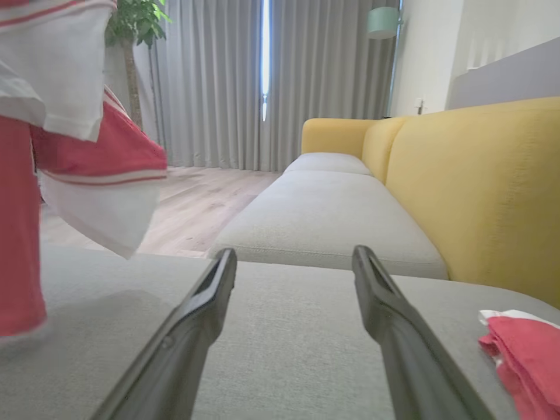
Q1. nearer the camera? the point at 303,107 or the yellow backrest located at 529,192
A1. yellow backrest located at 529,192

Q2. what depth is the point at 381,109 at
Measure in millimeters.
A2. 3509

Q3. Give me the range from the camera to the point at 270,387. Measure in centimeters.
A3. 23.7

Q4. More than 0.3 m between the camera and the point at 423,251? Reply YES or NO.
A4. YES.

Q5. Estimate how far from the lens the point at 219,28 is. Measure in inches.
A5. 141.5

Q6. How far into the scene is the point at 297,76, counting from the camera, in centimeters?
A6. 357.6

